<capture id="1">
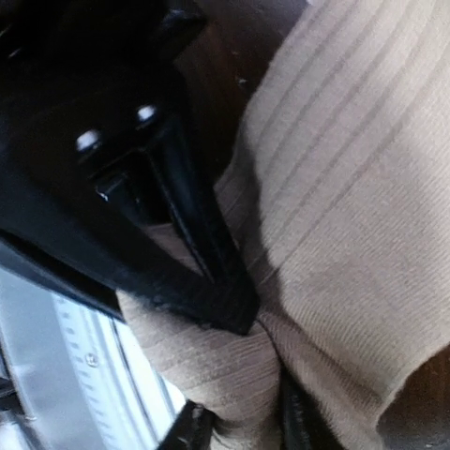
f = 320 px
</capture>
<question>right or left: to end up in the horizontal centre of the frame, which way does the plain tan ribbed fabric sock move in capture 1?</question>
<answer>left</answer>
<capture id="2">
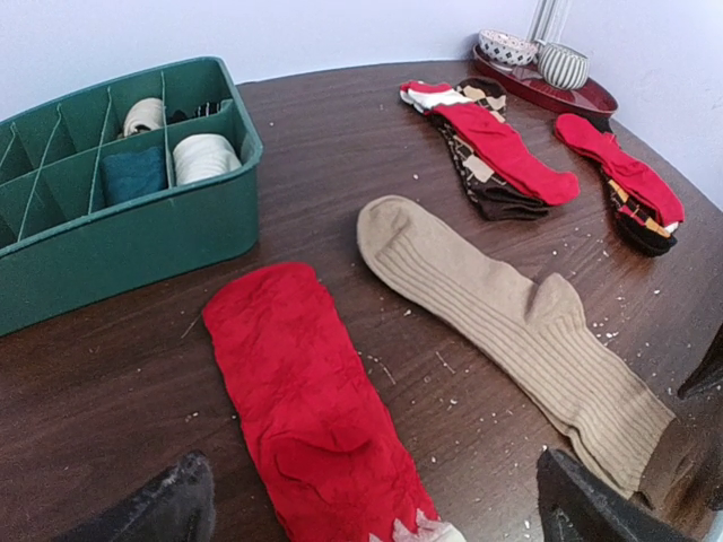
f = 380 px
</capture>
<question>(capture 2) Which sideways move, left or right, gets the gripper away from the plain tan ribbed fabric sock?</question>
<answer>left</answer>
